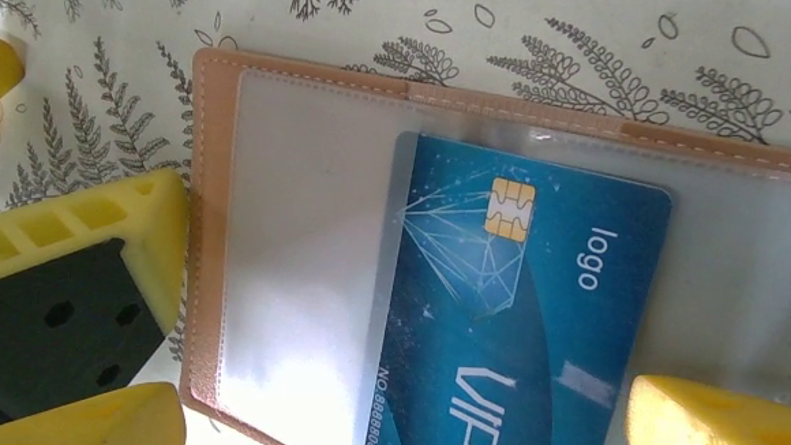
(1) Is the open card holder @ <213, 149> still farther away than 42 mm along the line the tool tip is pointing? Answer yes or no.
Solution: Yes.
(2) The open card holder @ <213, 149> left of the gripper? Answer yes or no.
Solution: Yes.
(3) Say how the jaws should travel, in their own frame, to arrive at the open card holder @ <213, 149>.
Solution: Left 52 mm, up 23 mm and forward 70 mm.
